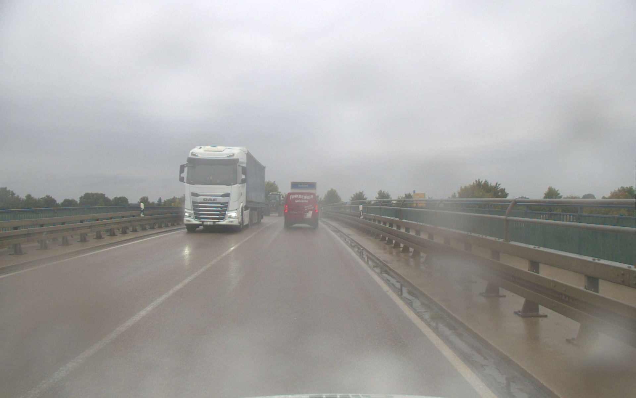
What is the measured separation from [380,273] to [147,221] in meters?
15.2

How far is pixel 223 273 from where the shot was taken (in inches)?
417

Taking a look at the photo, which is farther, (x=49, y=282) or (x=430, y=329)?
(x=49, y=282)

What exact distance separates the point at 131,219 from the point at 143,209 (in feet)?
6.08

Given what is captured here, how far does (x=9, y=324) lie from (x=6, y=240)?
6945mm

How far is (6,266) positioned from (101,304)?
4.88m

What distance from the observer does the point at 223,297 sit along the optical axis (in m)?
8.08

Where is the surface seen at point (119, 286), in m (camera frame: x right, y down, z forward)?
(-3.37, 1.43, 8.86)

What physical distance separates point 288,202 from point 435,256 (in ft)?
53.5

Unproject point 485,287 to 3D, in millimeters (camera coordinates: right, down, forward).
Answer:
(2580, 1395, 8526)

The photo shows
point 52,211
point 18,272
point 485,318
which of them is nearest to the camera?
point 485,318

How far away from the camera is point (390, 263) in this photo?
11.9 m

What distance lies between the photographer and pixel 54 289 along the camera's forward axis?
28.1ft

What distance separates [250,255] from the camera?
13.8 metres

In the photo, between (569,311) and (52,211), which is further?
(52,211)

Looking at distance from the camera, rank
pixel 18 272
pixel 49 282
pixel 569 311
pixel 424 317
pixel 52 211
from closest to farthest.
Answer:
pixel 569 311, pixel 424 317, pixel 49 282, pixel 18 272, pixel 52 211

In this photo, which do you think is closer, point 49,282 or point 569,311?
point 569,311

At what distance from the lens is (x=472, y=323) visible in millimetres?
6319

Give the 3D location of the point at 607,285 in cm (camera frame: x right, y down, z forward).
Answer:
(282, 85, 532)

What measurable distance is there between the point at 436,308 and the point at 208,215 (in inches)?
725

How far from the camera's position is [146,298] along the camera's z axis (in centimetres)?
788

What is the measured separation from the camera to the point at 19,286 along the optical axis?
8899 millimetres

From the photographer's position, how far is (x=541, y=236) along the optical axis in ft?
40.2
